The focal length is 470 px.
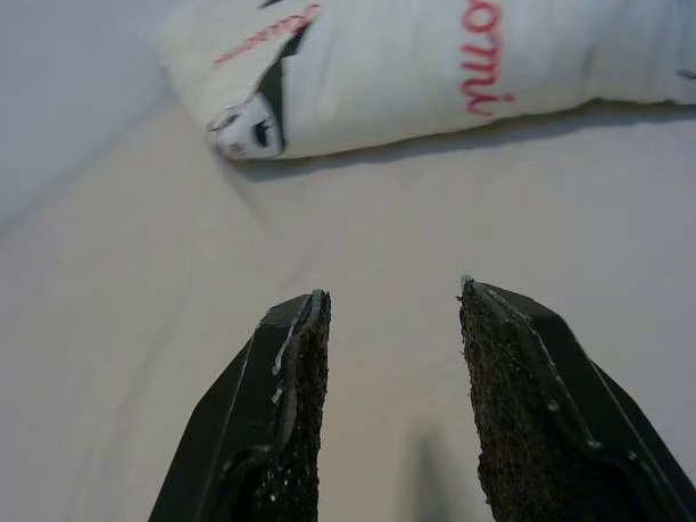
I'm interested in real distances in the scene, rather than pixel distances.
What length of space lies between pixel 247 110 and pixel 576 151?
247 mm

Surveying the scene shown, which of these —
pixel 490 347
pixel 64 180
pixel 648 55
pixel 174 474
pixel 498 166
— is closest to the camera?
pixel 174 474

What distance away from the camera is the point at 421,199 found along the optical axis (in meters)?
0.316

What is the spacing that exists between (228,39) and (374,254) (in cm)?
45.2

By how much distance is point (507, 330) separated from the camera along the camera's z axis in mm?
79

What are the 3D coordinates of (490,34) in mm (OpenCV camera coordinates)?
(81, -129, 265)

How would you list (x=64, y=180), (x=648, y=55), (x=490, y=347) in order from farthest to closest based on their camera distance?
(x=64, y=180) → (x=648, y=55) → (x=490, y=347)

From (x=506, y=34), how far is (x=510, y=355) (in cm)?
23.9

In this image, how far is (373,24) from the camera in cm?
31.0

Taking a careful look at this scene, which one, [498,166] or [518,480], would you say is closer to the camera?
[518,480]

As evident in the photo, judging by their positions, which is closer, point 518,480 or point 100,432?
point 518,480

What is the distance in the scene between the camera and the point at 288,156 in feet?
1.271

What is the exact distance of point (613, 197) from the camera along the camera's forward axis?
249 millimetres

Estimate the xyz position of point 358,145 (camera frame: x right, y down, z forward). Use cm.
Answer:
(0.8, -8.7, 35.1)

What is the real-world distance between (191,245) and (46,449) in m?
0.189

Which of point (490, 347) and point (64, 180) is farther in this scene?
point (64, 180)

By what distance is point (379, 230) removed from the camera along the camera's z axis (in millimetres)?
317

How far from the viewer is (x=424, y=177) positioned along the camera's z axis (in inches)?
12.85

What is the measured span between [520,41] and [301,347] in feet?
0.806

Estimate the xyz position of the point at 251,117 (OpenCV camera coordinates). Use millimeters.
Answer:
(-77, -115, 375)

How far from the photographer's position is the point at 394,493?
20.6 cm

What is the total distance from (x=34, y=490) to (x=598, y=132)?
16.95 inches

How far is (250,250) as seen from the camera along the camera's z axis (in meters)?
0.374
